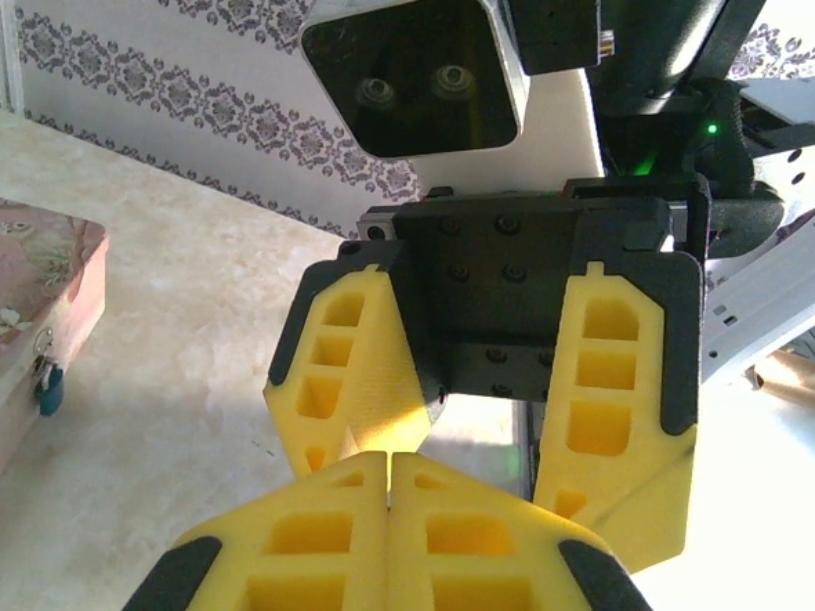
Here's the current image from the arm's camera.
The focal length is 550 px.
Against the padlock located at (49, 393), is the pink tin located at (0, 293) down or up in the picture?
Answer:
up
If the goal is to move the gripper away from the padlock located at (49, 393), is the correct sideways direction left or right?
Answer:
right
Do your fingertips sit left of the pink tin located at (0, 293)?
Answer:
no
